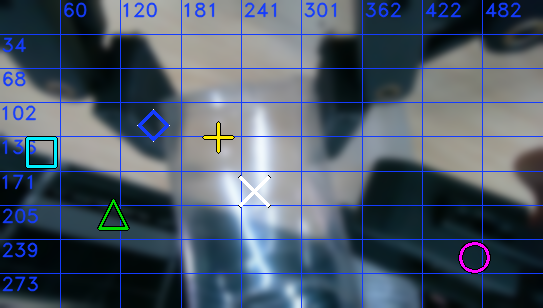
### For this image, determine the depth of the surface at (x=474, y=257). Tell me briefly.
Roughly 6.7 cm from the viewpoint.

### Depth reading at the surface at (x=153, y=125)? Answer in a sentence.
I'd estimate 8.2 cm.

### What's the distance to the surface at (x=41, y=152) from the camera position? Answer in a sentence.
I'd say 41.3 cm.

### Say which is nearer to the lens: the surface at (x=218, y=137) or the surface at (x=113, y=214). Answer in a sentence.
That's the surface at (x=218, y=137).

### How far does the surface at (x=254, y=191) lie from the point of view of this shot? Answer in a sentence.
The surface at (x=254, y=191) sits about 7.4 cm away.

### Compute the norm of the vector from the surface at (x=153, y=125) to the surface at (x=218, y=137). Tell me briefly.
Roughly 2.2 cm in a straight line.

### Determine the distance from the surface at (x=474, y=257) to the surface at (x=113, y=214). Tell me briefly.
Straight line: 217.9 cm.

